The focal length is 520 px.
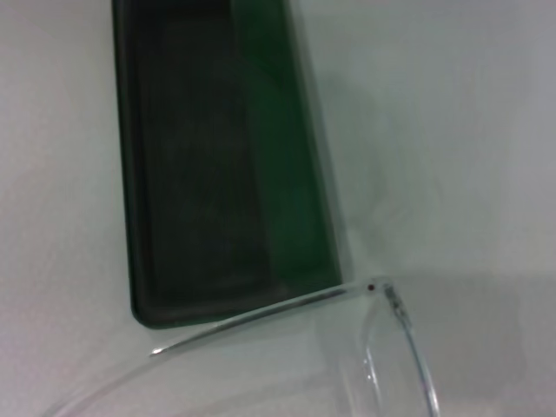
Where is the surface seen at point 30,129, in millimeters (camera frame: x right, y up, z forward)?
(-116, 37, 244)

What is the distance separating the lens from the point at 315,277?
0.787ft

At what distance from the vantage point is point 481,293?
9.81 inches

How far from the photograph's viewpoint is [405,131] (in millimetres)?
271

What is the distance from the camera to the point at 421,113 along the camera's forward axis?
27.6 cm

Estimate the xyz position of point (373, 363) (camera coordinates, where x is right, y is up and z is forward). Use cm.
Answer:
(3.9, -6.8, 23.2)

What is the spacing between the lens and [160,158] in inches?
9.75

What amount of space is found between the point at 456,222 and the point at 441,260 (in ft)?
0.070

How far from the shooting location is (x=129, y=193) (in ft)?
0.787

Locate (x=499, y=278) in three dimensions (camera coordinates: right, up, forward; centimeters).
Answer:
(10.3, -3.3, 25.3)

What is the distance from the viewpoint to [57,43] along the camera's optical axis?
10.20 inches

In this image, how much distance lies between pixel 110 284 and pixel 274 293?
0.070 m

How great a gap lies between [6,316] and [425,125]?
214mm

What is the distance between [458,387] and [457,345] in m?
0.018

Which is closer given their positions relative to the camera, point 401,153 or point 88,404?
point 88,404

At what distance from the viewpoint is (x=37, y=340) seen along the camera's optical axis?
8.49 inches

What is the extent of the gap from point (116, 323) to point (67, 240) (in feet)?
0.140

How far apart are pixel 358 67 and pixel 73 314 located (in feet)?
0.603

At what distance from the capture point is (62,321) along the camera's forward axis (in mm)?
219

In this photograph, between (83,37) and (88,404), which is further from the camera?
(83,37)
